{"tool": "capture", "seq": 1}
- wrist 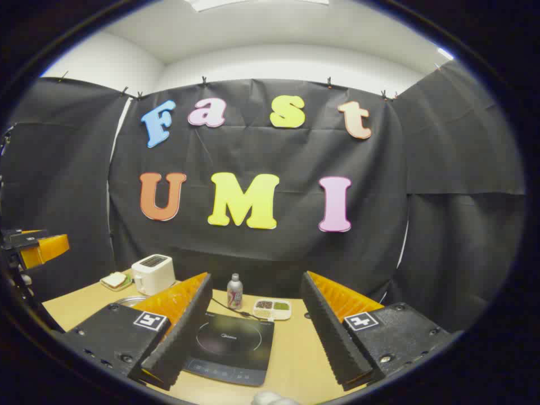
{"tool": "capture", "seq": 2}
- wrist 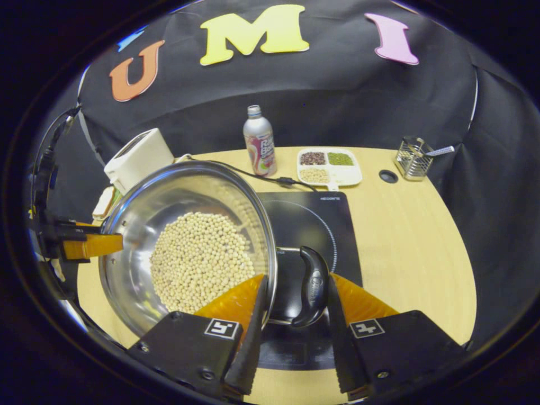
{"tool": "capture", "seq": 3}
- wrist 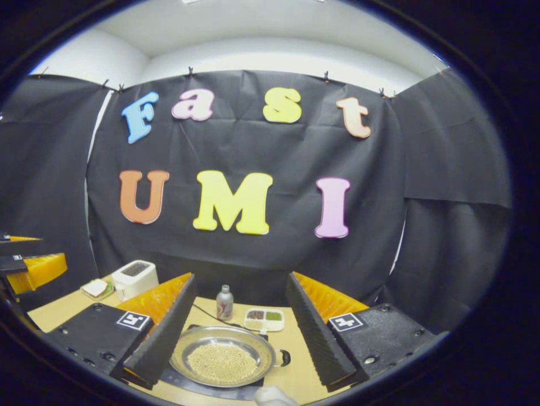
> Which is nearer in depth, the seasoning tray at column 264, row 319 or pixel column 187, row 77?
seasoning tray at column 264, row 319
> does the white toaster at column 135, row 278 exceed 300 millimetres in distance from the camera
Yes
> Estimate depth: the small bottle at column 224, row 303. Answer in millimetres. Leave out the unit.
545
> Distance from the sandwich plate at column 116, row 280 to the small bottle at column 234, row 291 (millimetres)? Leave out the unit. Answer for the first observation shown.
610
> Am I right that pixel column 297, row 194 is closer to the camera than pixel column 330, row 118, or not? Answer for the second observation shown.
Yes
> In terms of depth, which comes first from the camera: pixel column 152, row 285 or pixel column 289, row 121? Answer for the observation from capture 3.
pixel column 152, row 285
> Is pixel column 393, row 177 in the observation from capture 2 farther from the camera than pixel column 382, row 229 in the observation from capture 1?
No
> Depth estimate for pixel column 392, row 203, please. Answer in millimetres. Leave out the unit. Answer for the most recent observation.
791
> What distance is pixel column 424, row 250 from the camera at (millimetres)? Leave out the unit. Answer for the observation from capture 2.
244
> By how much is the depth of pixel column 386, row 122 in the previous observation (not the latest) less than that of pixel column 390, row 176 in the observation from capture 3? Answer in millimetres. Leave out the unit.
317
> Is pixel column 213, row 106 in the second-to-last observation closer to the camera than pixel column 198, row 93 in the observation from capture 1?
Yes
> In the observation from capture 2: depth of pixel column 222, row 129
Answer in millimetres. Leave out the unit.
590
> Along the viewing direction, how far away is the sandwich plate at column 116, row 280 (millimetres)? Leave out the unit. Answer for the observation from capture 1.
552
